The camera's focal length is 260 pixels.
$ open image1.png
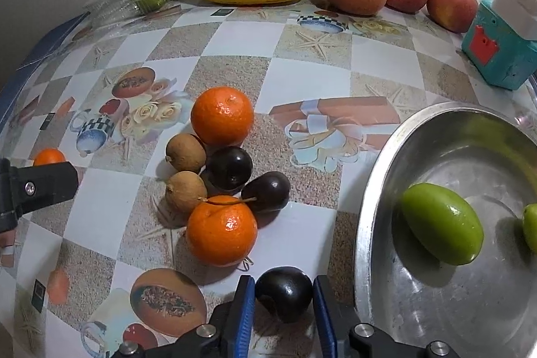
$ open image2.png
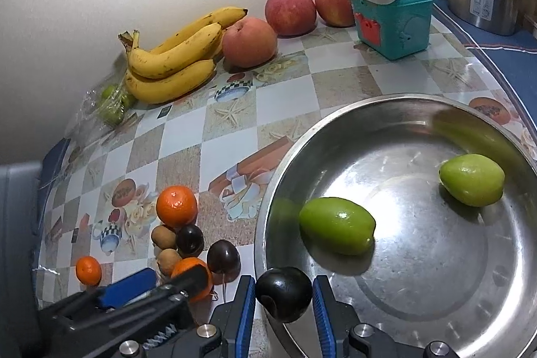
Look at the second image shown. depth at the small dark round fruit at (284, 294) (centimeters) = 11.7
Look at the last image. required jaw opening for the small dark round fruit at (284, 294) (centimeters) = 2.6
